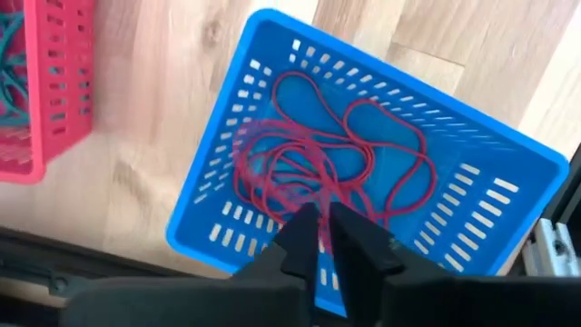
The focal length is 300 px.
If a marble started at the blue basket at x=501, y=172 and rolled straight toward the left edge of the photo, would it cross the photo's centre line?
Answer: Yes.
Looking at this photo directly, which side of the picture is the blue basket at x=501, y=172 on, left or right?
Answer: Right.
